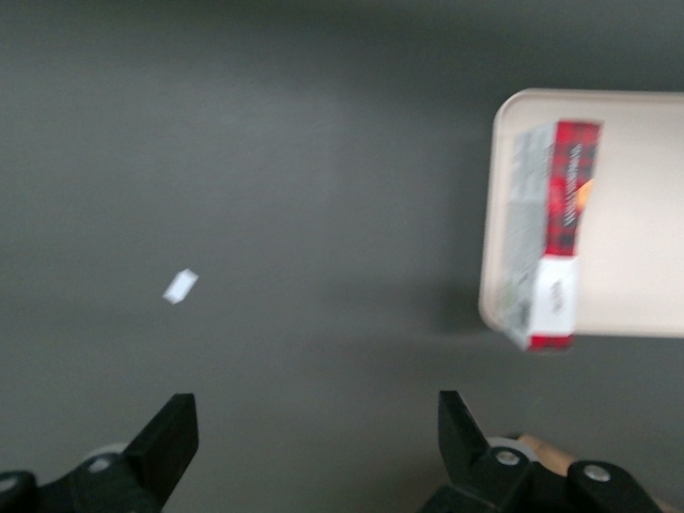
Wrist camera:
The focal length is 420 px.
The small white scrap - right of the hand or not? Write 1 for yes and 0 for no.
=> 0
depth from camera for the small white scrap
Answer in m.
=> 0.484 m
